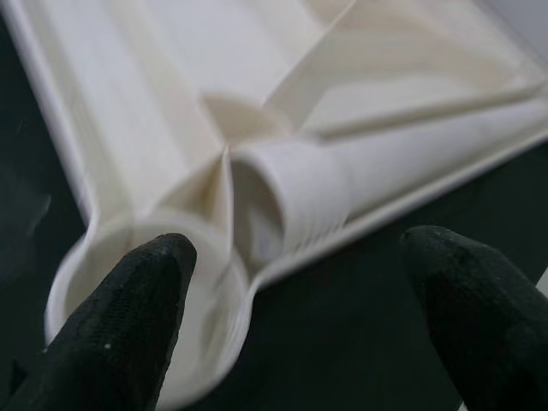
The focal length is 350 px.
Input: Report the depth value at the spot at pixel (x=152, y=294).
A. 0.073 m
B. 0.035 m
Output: A. 0.073 m
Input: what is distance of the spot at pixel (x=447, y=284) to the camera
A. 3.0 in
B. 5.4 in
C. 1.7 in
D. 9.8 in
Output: A. 3.0 in
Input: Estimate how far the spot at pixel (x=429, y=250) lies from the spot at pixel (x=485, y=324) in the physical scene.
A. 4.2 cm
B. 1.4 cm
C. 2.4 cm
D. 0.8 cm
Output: C. 2.4 cm
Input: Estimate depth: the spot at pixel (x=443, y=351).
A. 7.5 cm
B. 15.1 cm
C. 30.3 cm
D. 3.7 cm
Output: A. 7.5 cm
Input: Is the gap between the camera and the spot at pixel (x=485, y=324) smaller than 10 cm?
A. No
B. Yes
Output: B. Yes
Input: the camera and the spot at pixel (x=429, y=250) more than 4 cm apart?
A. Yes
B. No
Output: A. Yes
